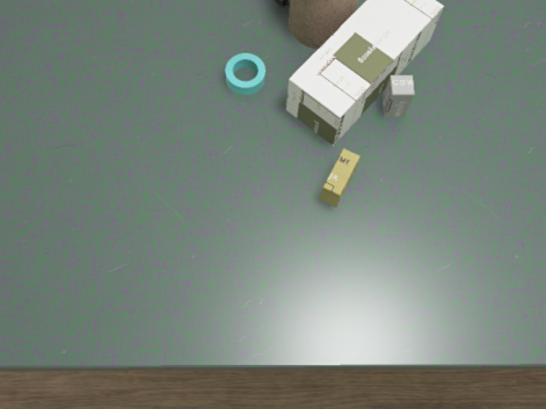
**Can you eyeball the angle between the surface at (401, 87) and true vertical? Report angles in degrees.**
88

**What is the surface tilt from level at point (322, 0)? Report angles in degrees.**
90

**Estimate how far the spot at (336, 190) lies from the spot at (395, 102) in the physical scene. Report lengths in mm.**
135

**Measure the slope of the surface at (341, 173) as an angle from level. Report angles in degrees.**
1

